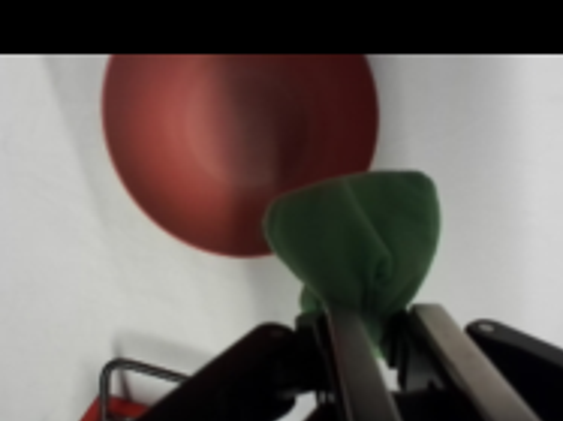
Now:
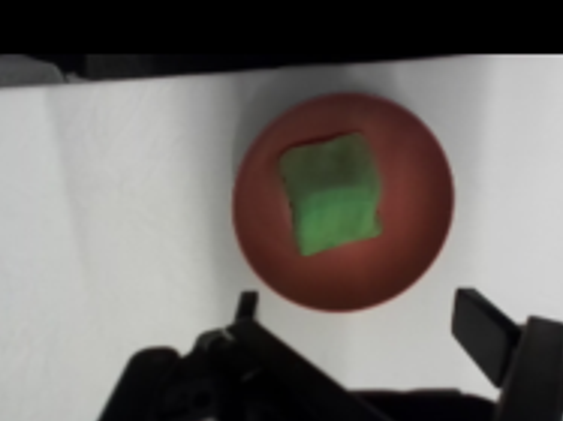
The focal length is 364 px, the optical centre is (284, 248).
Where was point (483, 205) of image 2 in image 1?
[437, 111]
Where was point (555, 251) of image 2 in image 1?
[538, 156]
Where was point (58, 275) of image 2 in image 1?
out of view
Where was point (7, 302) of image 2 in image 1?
out of view
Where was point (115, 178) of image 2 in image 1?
out of view
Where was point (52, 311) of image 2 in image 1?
out of view
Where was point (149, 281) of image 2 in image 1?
[61, 253]
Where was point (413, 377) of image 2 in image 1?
hidden
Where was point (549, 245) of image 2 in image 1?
[529, 149]
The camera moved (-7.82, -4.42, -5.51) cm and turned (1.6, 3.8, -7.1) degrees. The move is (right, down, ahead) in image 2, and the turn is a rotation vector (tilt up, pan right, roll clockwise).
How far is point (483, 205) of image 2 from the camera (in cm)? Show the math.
Same point in image 1: (437, 111)
Lens distortion: small
With the camera's turn undone = (437, 111) rotated by (-1.6, -3.8, 7.1) degrees = (423, 144)
Parallax in y = 144 - 205 = -61 px
Pixels from centre = 144 - 248 = -104 px
Depth = (focal length * move down - pixels from centre * move ahead) / parallax = (364 * (-4.42) - (-104) * (-5.51)) / (-61) = (-1608.88 - 573.04) / (-61) = -2181.92 / (-61) = 35.8 cm
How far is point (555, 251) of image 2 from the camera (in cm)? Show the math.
Same point in image 1: (538, 156)
Lens distortion: small
With the camera's turn undone = (538, 156) rotated by (-1.6, -3.8, 7.1) degrees = (511, 199)
Parallax in y = 199 - 251 = -52 px
Pixels from centre = 199 - 248 = -49 px
Depth = (focal length * move down - pixels from centre * move ahead) / parallax = (364 * (-4.42) - (-49) * (-5.51)) / (-52) = (-1608.88 - 269.99) / (-52) = -1878.87 / (-52) = 36.1 cm
